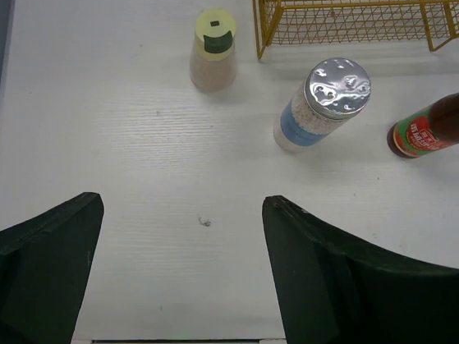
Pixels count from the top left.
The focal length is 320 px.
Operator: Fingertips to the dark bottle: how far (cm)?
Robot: Measured from the fingertips, the dark bottle is 33.7 cm away.
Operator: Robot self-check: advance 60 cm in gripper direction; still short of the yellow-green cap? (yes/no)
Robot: no
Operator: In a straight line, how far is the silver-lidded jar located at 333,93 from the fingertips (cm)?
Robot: The gap between the jaw tips and the silver-lidded jar located at 333,93 is about 20.3 cm.
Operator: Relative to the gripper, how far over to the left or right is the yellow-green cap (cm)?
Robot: The side offset from the fingertips to the yellow-green cap works out to 2.8 cm right.
